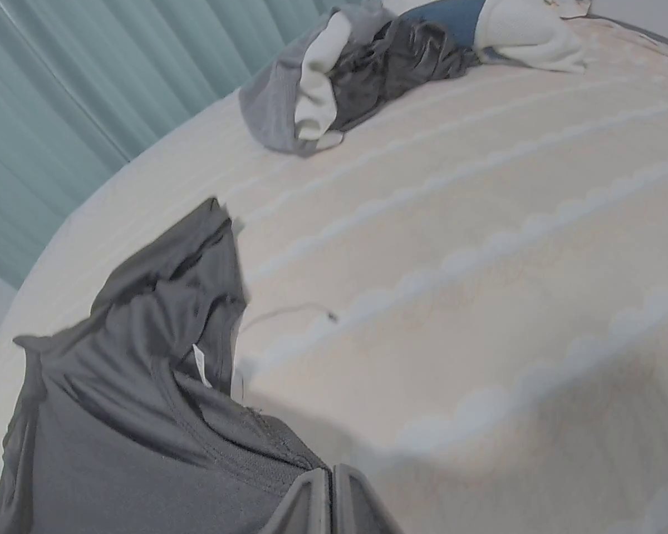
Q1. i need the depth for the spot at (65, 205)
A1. It's roughly 1.401 m from the lens.

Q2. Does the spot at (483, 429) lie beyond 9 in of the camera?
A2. nope

